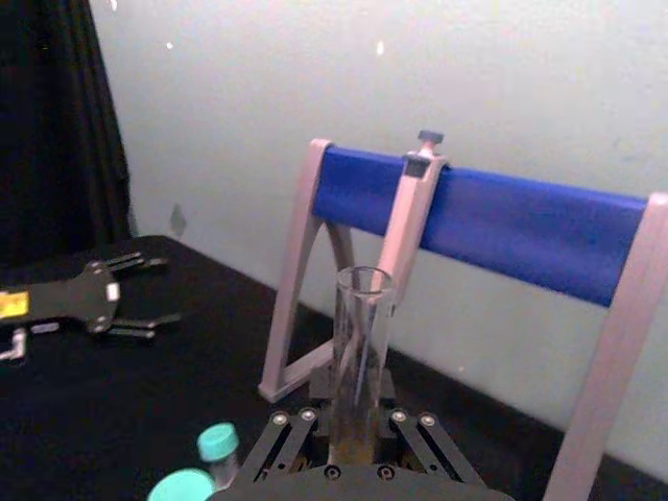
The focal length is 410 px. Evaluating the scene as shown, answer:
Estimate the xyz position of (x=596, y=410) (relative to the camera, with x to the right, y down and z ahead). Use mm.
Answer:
(164, 99, 251)

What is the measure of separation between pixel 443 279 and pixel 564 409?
0.178 meters

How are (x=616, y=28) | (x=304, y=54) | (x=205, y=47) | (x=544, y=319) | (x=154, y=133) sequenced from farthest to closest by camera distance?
(x=154, y=133), (x=205, y=47), (x=304, y=54), (x=544, y=319), (x=616, y=28)

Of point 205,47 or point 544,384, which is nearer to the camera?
point 544,384

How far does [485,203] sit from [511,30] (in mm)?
171

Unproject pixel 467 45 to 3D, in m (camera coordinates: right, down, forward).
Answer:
(0.125, -0.190, 0.378)

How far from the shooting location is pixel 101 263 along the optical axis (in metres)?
0.405

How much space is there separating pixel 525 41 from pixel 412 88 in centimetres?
11.3

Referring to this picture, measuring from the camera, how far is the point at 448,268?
1.505ft

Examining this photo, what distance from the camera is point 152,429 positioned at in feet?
1.326

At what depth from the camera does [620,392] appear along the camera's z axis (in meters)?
0.242

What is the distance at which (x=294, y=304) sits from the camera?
1.386ft

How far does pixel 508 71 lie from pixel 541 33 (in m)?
0.036

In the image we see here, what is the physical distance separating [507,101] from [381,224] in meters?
0.163

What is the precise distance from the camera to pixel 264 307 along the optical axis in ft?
2.061

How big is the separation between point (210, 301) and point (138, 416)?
0.240 meters

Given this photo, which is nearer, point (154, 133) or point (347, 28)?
point (347, 28)

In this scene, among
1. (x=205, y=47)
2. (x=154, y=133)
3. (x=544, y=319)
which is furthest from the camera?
(x=154, y=133)

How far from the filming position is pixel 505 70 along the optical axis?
0.363m

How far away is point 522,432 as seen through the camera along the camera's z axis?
0.413m

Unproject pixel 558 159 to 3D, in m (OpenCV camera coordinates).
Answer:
(0.198, -0.080, 0.355)

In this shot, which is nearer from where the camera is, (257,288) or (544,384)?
(544,384)

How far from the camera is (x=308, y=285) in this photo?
2.067 ft
